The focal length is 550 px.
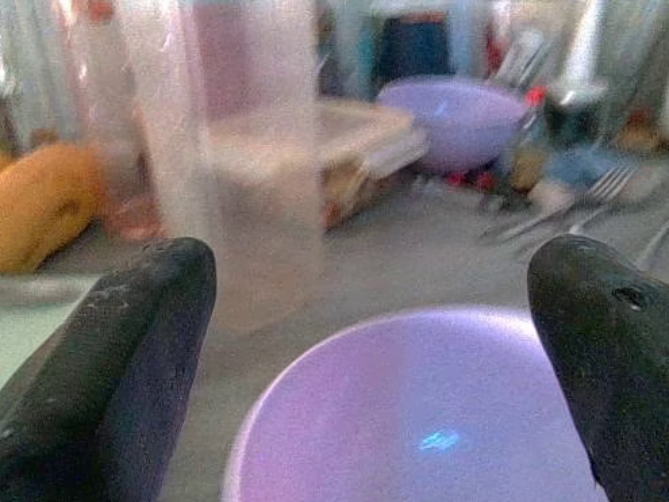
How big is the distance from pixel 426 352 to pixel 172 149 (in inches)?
5.85

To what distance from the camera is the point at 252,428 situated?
0.537 feet

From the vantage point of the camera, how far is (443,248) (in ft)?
1.243

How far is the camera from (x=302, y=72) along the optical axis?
26.0 centimetres

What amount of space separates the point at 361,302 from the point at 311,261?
0.129ft

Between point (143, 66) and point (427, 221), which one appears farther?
point (427, 221)

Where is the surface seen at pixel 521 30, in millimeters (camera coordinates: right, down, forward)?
(192, -227, 554)

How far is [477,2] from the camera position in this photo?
58.4 cm

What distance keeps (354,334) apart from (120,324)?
0.459 ft

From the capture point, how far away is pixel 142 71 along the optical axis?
248mm

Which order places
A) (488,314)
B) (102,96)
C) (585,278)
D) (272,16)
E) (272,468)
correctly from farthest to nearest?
(102,96) > (272,16) > (488,314) > (272,468) > (585,278)

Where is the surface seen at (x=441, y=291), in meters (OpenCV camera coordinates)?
(0.064, 0.024, 0.333)

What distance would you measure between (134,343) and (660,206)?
1.522 feet

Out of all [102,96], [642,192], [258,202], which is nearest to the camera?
[258,202]

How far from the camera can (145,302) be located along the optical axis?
0.071 metres

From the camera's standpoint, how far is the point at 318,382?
0.192 meters

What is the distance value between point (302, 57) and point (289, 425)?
0.167 m

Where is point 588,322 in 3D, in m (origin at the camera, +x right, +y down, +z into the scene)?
(0.036, 0.010, 0.078)

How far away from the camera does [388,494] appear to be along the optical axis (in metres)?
0.191

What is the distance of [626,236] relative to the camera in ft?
1.269

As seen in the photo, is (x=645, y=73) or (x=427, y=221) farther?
(x=645, y=73)

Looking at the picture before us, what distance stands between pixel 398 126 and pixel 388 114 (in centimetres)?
3.3

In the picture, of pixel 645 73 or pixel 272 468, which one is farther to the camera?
pixel 645 73
